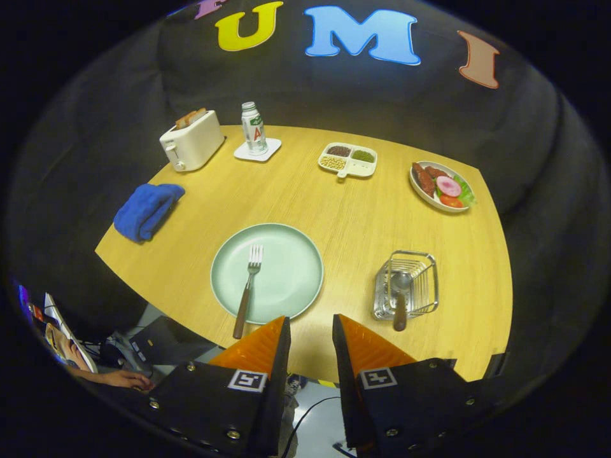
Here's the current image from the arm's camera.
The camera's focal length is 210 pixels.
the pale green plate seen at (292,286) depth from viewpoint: 13.9 in
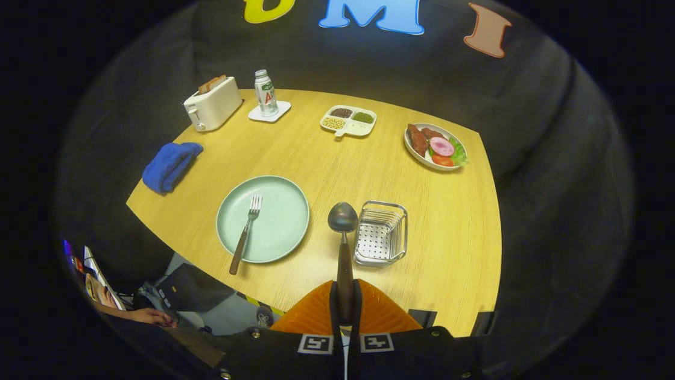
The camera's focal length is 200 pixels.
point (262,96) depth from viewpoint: 21.1 in
